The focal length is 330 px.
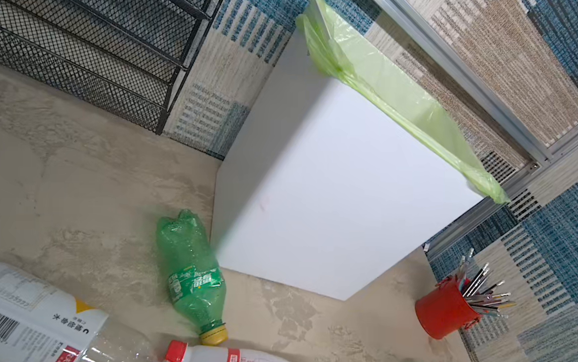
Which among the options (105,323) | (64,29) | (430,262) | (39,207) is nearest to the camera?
(105,323)

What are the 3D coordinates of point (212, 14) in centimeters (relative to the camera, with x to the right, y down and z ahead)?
(-10.5, -22.1, 52.6)

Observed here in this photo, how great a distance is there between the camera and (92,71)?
0.548m

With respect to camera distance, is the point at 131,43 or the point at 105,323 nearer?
the point at 105,323

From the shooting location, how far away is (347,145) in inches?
14.09

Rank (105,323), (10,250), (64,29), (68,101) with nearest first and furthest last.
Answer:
1. (105,323)
2. (10,250)
3. (64,29)
4. (68,101)

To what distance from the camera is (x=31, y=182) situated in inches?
17.20

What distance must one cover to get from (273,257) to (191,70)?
320 millimetres

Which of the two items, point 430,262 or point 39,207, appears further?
point 430,262

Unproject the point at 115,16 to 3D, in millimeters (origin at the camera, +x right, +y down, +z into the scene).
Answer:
(-233, -208, 520)

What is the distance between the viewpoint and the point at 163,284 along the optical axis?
43.4 cm

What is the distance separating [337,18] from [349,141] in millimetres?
214

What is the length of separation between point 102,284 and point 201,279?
106 millimetres

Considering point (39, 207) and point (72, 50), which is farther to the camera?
point (72, 50)

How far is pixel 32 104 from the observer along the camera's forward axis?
1.686 feet

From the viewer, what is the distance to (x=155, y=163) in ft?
1.853

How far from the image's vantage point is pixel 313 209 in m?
0.419

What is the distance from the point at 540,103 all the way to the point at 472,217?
31.8cm

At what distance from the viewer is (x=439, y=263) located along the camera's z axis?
92.7cm

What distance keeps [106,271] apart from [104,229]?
0.186 feet

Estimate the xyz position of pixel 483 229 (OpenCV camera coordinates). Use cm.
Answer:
(53.6, 12.4, 85.1)

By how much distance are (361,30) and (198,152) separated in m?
0.347

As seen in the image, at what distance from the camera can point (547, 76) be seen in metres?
0.630
